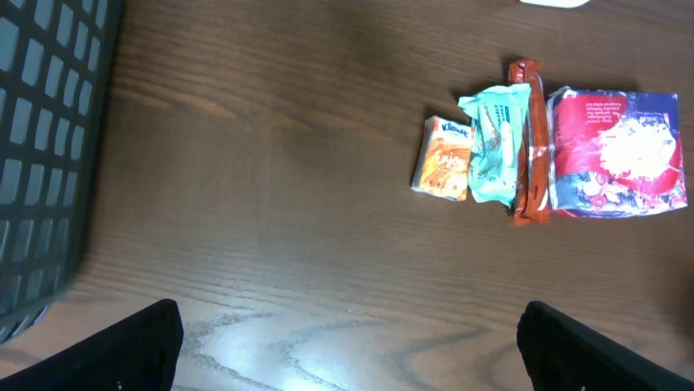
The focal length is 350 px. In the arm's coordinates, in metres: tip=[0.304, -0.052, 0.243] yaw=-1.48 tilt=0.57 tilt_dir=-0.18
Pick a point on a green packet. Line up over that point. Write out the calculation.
Green packet: at (495, 109)
Going straight down, the gripper lands at: (304, 253)
Error right in the image ~ 0.177 m
Error up in the image ~ 0.138 m
Image right, in the arm's axes = (cos(yaw), sin(yaw)) = (cos(-1.48), sin(-1.48)) = (0.091, -0.996)
Image up, in the arm's axes = (-sin(yaw), cos(yaw)) = (0.996, 0.091)
Move = error right * image right + error up * image up = 0.177 * (0.091, -0.996) + 0.138 * (0.996, 0.091) = (0.154, -0.164) m
New position = tip + move = (0.304, -0.052) + (0.154, -0.164) = (0.458, -0.216) m
Length of the move = sqrt(0.154**2 + (-0.164)**2) = 0.225 m
Lined up already (within 0.02 m)? 0.225 >= 0.02, so no
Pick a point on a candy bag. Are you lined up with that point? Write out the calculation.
Candy bag: at (618, 158)
Going straight down, the gripper lands at: (304, 253)
Error right in the image ~ 0.294 m
Error up in the image ~ 0.092 m
Image right, in the arm's axes = (cos(yaw), sin(yaw)) = (cos(-1.48), sin(-1.48)) = (0.091, -0.996)
Image up, in the arm's axes = (-sin(yaw), cos(yaw)) = (0.996, 0.091)
Move = error right * image right + error up * image up = 0.294 * (0.091, -0.996) + 0.092 * (0.996, 0.091) = (0.118, -0.284) m
New position = tip + move = (0.304, -0.052) + (0.118, -0.284) = (0.422, -0.336) m
Length of the move = sqrt(0.118**2 + (-0.284)**2) = 0.308 m
Lined up (within 0.02 m)? 0.308 >= 0.02, so no
